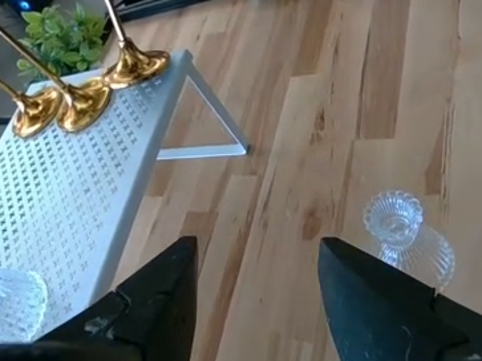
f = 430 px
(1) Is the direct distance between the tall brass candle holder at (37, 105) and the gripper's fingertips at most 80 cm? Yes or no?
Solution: Yes
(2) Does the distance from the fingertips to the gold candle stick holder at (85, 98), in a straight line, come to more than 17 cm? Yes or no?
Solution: Yes
